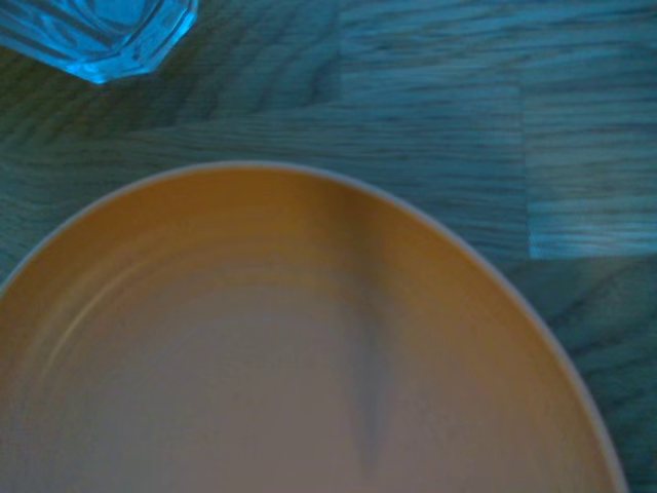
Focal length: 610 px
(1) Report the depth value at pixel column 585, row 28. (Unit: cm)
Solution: about 15.7 cm
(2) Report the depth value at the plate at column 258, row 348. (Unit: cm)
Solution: about 17.6 cm
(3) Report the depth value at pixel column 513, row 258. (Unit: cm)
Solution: about 15.7 cm
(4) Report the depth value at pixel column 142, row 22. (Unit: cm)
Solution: about 18.8 cm
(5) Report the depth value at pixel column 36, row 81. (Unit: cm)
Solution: about 22.1 cm
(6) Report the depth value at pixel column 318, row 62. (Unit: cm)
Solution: about 18.2 cm
